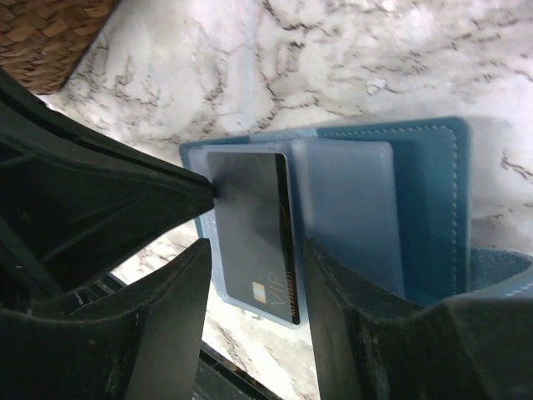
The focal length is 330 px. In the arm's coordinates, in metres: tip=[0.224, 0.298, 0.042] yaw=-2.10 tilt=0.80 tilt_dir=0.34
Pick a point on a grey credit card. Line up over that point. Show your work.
Grey credit card: pixel (252, 208)
Spot straight below the gripper: (273, 233)
Error right in the picture ~ -0.014 m
Error up in the picture ~ 0.009 m
Picture right, in the arm's axes = (cos(yaw), sin(yaw)) = (cos(-2.10), sin(-2.10)) = (-0.505, -0.863)
Picture up, in the arm's axes = (-sin(yaw), cos(yaw)) = (0.863, -0.505)
Move = error right * picture right + error up * picture up = -0.014 * (-0.505, -0.863) + 0.009 * (0.863, -0.505) = (0.015, 0.008) m
Target = tip + move = (0.224, 0.298) + (0.015, 0.008) = (0.239, 0.306) m
Length of the move = sqrt(0.015**2 + 0.008**2) = 0.017 m
Lined up to begin with (within 0.02 m)? 0.017 < 0.02, so yes
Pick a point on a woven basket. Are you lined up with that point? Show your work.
Woven basket: pixel (47, 35)
Spot straight below the gripper: (273, 233)
Error right in the picture ~ -0.149 m
Error up in the picture ~ 0.095 m
Picture right, in the arm's axes = (cos(yaw), sin(yaw)) = (cos(-2.10), sin(-2.10)) = (-0.505, -0.863)
Picture up, in the arm's axes = (-sin(yaw), cos(yaw)) = (0.863, -0.505)
Move = error right * picture right + error up * picture up = -0.149 * (-0.505, -0.863) + 0.095 * (0.863, -0.505) = (0.157, 0.081) m
Target = tip + move = (0.224, 0.298) + (0.157, 0.081) = (0.381, 0.379) m
Length of the move = sqrt(0.157**2 + 0.081**2) = 0.177 m
Lined up (within 0.02 m)? 0.177 >= 0.02, so no
